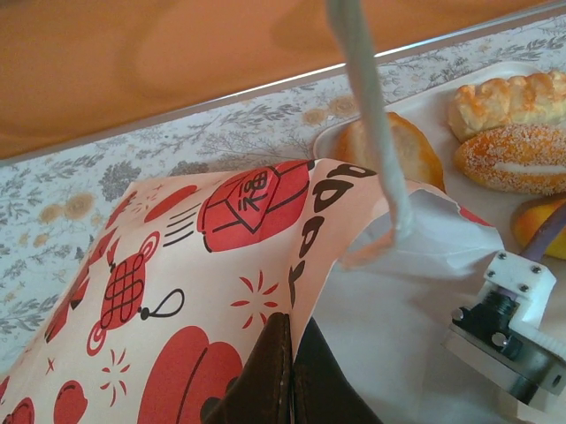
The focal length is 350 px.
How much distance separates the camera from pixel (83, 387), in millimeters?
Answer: About 163 millimeters from the camera.
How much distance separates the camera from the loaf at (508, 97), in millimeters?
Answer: About 326 millimeters from the camera.
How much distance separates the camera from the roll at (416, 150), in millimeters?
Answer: About 298 millimeters from the camera.
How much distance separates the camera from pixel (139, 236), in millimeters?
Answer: About 205 millimeters from the camera.
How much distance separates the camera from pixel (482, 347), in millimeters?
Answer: About 144 millimeters from the camera.
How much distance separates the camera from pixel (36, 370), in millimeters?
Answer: About 192 millimeters from the camera.
